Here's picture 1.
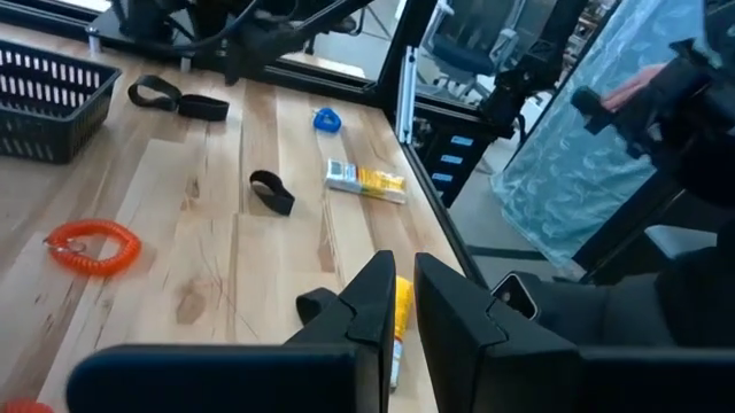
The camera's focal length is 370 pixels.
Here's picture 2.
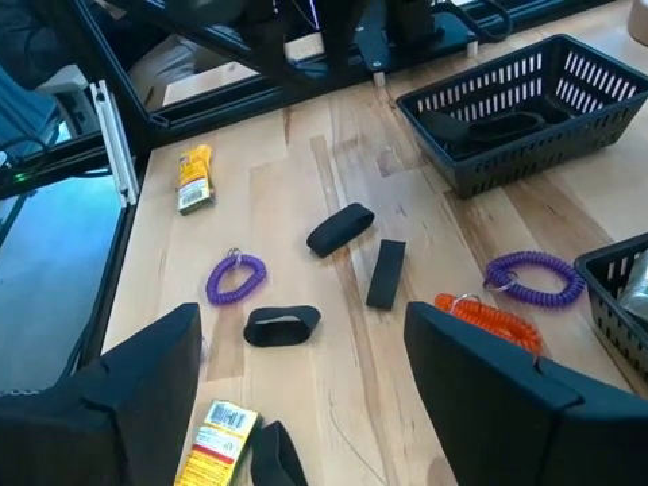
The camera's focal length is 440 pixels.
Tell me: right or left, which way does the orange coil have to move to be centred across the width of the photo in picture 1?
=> right
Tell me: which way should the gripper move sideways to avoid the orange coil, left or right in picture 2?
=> left
